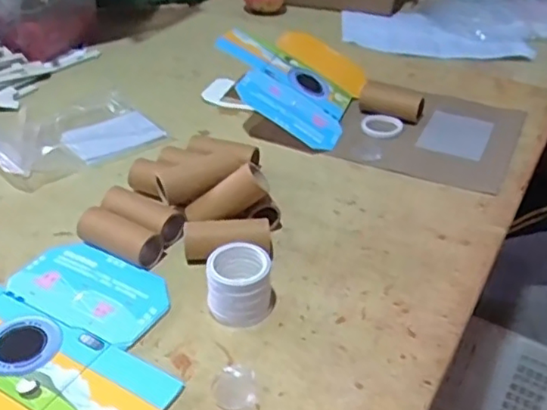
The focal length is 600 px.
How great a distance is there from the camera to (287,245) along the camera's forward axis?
21.06 inches

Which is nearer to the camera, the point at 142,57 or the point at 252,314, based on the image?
the point at 252,314

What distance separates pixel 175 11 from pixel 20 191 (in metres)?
0.509

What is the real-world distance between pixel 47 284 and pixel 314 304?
8.49 inches

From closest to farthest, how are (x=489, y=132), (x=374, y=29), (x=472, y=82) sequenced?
(x=489, y=132) → (x=472, y=82) → (x=374, y=29)

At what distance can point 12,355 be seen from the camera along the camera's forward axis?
1.360 feet

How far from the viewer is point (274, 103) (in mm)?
670

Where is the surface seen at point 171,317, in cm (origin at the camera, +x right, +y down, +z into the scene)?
(-7.9, 8.6, 45.7)

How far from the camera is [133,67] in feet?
2.682

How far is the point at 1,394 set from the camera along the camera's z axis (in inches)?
15.26

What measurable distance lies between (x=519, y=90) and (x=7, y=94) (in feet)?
2.175

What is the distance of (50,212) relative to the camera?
1.868 ft

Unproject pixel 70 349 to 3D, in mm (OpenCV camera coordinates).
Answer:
(-145, 103, 422)

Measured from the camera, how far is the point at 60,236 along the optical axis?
0.533 meters

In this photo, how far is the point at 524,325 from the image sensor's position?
153.0 centimetres

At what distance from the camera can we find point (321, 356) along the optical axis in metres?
0.433

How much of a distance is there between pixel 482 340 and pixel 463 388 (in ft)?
0.296

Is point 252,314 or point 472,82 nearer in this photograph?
point 252,314

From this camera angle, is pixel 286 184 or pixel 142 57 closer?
pixel 286 184

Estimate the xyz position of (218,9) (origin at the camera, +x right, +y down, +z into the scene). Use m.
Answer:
(-0.094, -0.331, 1.010)

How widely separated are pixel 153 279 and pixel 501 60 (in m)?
0.711

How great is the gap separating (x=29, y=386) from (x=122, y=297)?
9.8 centimetres

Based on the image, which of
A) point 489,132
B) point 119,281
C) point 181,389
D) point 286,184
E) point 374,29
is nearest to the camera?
point 181,389
